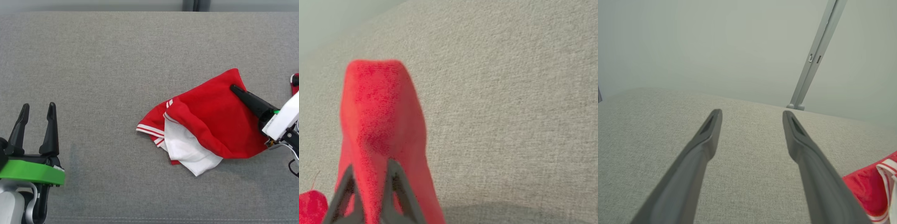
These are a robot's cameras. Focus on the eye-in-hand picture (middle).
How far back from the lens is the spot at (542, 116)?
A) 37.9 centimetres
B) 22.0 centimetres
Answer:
B
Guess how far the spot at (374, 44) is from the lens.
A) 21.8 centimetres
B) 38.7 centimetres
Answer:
B
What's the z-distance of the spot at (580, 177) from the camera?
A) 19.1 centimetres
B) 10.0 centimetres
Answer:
A
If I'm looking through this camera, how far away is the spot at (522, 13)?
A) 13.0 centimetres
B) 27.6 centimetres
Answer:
B
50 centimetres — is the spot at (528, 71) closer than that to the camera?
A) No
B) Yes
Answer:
B
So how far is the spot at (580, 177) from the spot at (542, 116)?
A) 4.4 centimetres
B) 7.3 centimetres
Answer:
A
